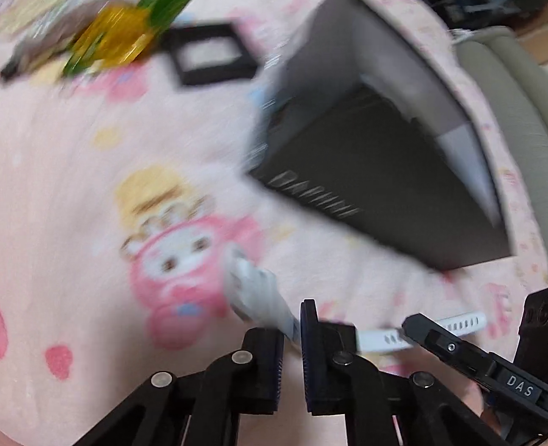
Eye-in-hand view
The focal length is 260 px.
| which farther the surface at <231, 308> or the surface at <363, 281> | The surface at <363, 281>. |
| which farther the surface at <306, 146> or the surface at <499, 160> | The surface at <499, 160>. |
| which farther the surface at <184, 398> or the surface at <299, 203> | The surface at <299, 203>. |
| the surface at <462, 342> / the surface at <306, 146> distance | 0.17 meters. |
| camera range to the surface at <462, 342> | 0.13 meters. |
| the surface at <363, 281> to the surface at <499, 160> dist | 0.68 meters. |
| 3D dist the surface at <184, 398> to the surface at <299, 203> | 0.16 meters. |
